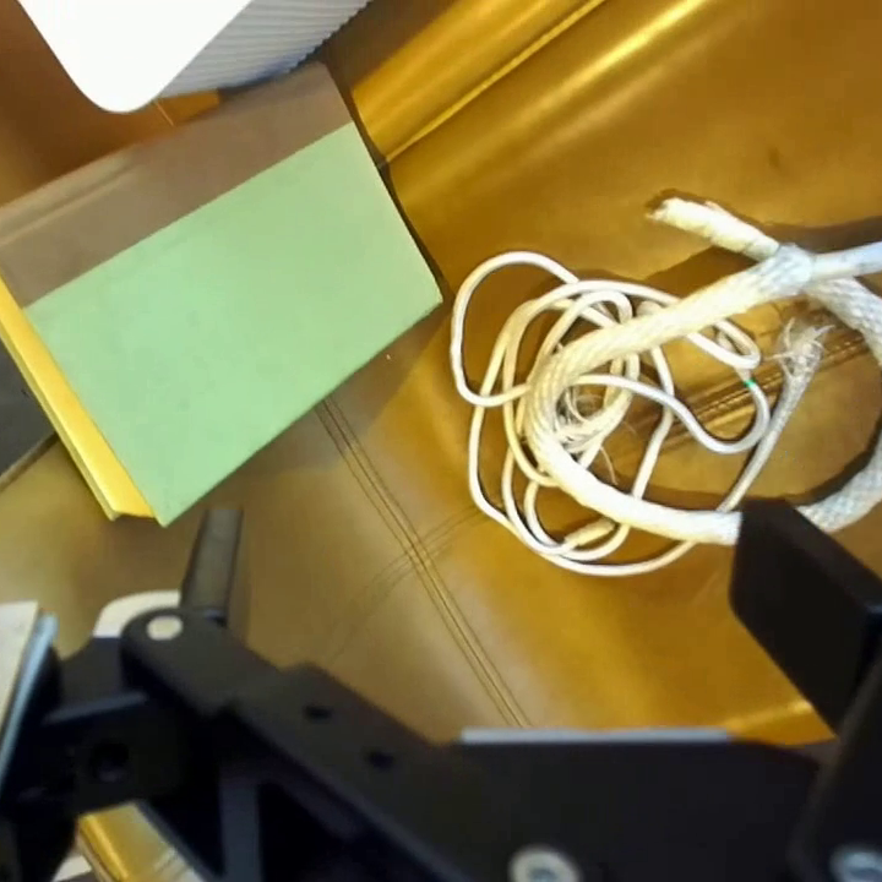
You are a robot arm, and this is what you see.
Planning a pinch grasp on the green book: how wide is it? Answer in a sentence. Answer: The width of the green book is 146 mm.
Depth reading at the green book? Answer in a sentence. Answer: The green book is at a depth of 417 mm.
